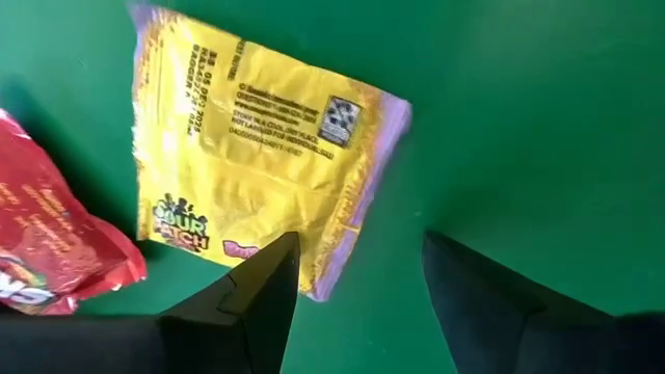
Q: If a plate must go to the left of both the red candy packet located at (70,259) and the yellow candy packet located at (266,134) in the image, which one must it go beside, the red candy packet located at (70,259) or the yellow candy packet located at (266,134)?
[A] the red candy packet
[B] the yellow candy packet
A: A
Q: Coming at the yellow candy packet located at (266,134) from the side opposite the red candy packet located at (70,259): is that the left or right in the camera image?
[A] left
[B] right
A: B
Q: Suppose the image is a map with north at the top. Is the red candy packet located at (70,259) north of the yellow candy packet located at (266,134)?
[A] yes
[B] no
A: B
Q: Taking image rows numbered from the bottom, is the row of the yellow candy packet located at (266,134) minus the row of the red candy packet located at (70,259) positive or negative?
[A] positive
[B] negative
A: A
